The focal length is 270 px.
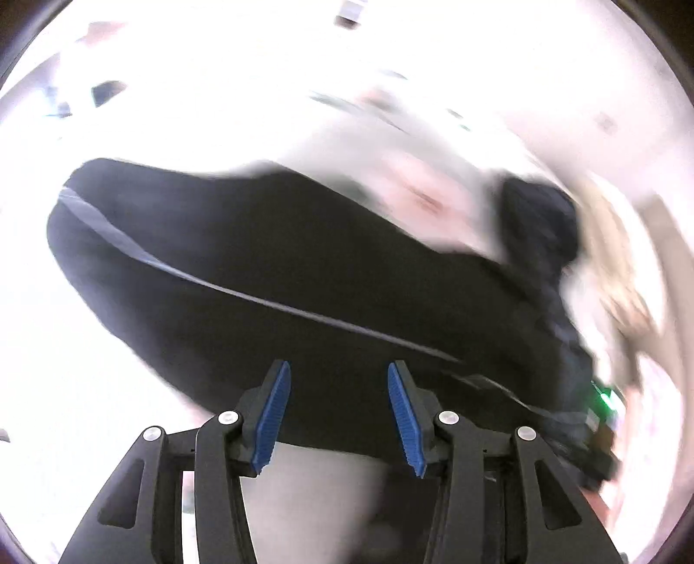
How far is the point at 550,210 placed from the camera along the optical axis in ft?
1.286

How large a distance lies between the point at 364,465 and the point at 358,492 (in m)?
0.025

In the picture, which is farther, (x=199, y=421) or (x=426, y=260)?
(x=426, y=260)

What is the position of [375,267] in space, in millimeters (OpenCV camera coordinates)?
(28, -24, 220)

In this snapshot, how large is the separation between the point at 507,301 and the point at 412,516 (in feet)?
0.882

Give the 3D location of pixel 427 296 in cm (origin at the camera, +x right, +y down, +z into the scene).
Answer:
(7.8, 0.0, 23.7)

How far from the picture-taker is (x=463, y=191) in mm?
394

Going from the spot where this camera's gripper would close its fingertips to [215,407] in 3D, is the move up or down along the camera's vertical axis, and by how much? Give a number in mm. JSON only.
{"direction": "down", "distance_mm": 44}

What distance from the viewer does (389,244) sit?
23.3 centimetres

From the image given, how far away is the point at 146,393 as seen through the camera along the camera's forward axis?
0.149 m

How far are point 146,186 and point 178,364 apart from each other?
15.7 centimetres

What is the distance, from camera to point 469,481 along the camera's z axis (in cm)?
4.9

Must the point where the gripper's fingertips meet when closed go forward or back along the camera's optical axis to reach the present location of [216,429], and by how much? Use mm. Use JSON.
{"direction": "back", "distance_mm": 63}

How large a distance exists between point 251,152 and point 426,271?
0.751ft

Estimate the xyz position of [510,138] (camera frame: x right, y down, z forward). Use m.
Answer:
(0.674, -0.629, 0.773)

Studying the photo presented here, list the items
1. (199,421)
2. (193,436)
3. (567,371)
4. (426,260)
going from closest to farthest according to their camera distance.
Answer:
1. (193,436)
2. (199,421)
3. (426,260)
4. (567,371)

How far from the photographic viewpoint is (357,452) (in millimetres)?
187

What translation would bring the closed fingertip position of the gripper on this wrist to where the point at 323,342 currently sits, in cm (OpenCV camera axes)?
(-1.3, -0.1, 6.5)

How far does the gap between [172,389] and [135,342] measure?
1.80 inches

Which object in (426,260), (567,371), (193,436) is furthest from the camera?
(567,371)

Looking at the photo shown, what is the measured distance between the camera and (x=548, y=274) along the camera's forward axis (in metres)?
0.368

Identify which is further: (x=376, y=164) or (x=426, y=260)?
(x=376, y=164)

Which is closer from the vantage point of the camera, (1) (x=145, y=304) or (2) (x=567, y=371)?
(1) (x=145, y=304)

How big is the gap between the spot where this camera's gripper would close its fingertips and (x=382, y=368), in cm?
7.9

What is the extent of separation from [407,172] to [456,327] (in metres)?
0.234

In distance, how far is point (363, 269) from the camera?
216 mm

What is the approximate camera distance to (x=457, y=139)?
0.492 meters
